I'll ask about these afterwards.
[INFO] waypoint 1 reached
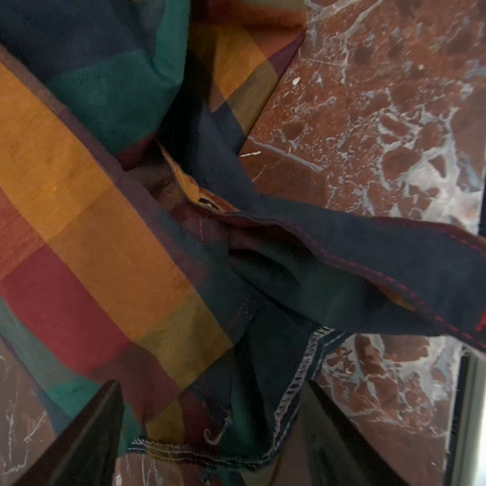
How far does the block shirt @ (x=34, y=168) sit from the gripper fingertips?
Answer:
101 mm
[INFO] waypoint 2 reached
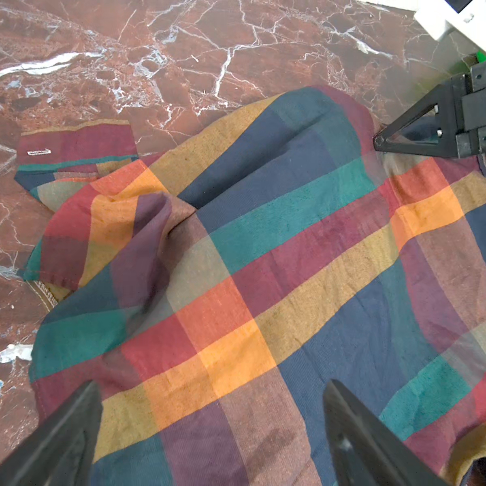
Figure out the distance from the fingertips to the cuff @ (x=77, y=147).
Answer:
273 mm
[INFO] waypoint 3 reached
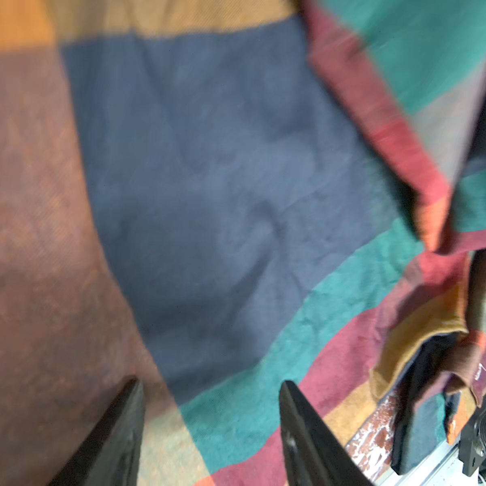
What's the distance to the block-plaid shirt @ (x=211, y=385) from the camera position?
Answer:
112 mm
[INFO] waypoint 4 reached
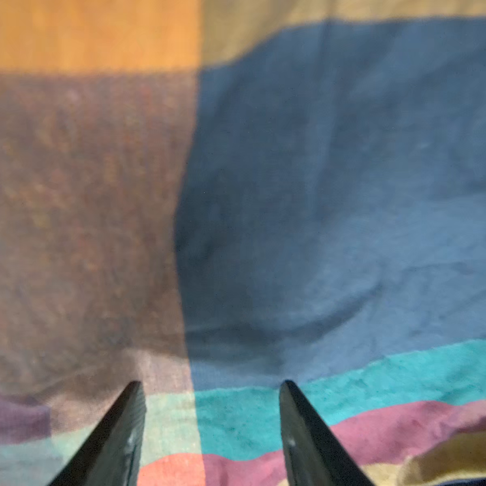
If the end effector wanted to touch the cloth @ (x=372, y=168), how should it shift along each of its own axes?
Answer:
right by 43 mm, up by 72 mm, forward by 10 mm
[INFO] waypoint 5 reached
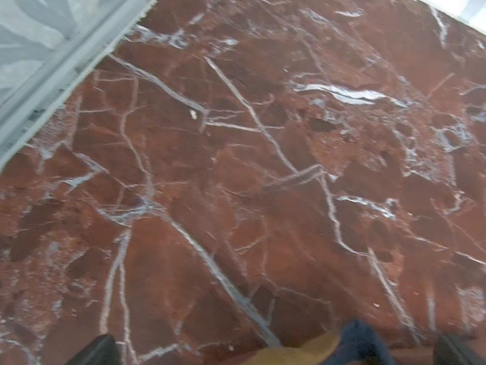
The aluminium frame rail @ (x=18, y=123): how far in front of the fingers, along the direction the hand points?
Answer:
199 mm
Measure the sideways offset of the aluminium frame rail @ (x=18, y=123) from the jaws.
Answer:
left by 214 mm
